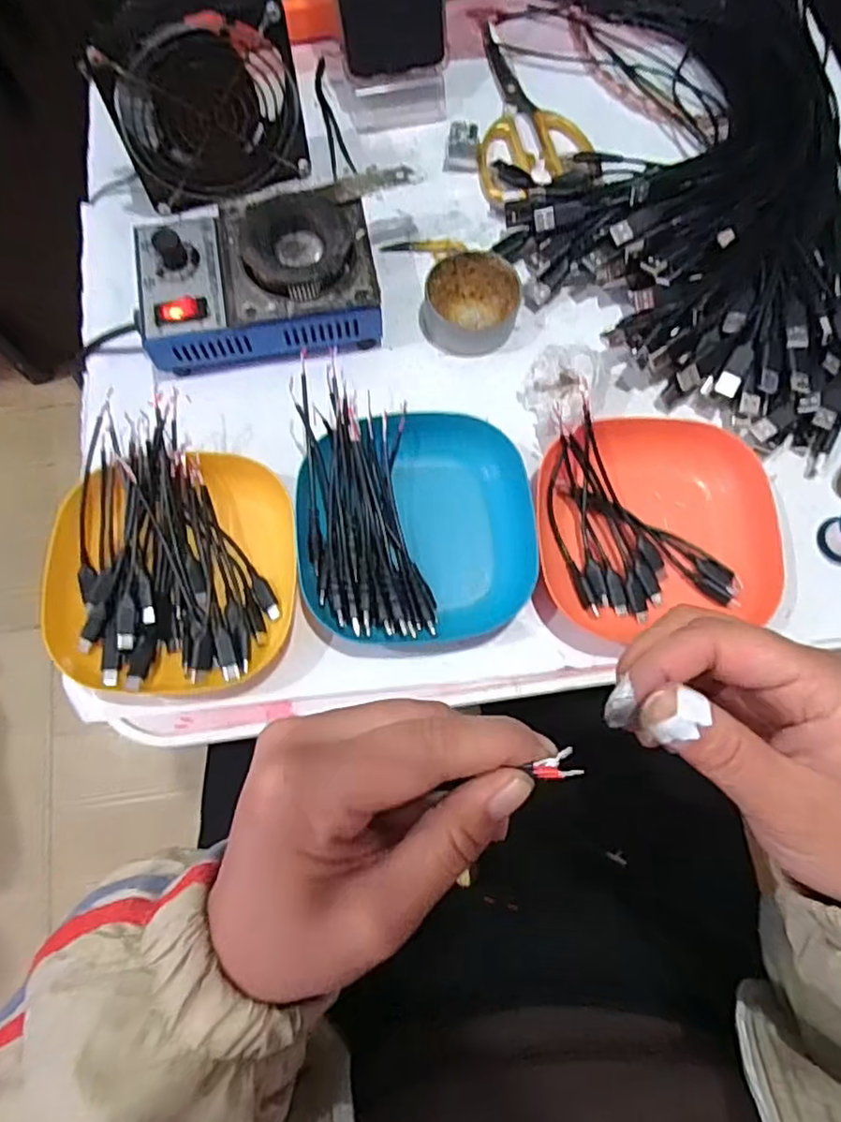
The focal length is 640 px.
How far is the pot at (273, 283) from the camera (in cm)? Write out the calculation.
Opposite edges: (137, 300), (374, 263)
True size ≈ 15.6 cm
Size in pixels = sqrt((374 - 137)^2 + (300 - 263)^2) = 240 px
Distance = focal length * true size / size in pixels = 640 * 15.6 / 240 = 41.6 cm
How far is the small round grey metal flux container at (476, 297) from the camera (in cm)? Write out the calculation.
Opposite edges: (470, 250), (470, 357)
True size ≈ 7.3 cm
Size in pixels = 357 - 250 = 107 px
Distance = focal length * true size / size in pixels = 640 * 7.3 / 107 = 43.7 cm
